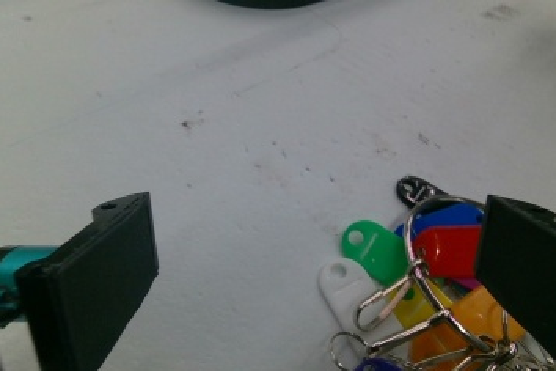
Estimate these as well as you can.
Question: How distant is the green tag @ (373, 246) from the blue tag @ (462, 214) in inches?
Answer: 2 inches

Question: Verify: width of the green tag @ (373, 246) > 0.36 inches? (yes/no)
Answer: Yes

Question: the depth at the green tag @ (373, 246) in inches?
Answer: 6 inches

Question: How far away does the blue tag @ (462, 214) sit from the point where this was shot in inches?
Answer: 7 inches

